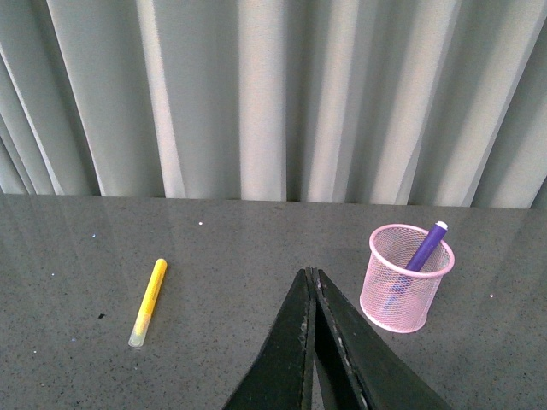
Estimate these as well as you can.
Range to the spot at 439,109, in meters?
It's 0.601 m away.
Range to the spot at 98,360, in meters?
It's 0.355 m away.
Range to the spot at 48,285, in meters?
It's 0.447 m away.
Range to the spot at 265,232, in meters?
It's 0.567 m away.
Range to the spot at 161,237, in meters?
It's 0.547 m away.
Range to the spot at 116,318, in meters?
It's 0.403 m away.
